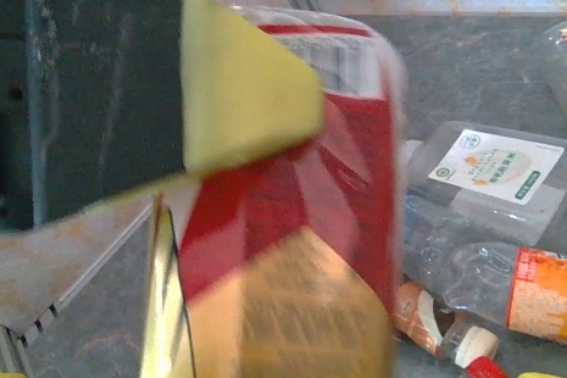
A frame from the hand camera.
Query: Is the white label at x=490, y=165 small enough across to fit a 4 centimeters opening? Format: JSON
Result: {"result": false}
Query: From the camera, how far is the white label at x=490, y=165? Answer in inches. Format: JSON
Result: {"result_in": 15.3}
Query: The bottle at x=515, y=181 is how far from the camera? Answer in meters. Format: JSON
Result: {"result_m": 0.367}
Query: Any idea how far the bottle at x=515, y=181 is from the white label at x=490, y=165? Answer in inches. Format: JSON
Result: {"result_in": 1.1}
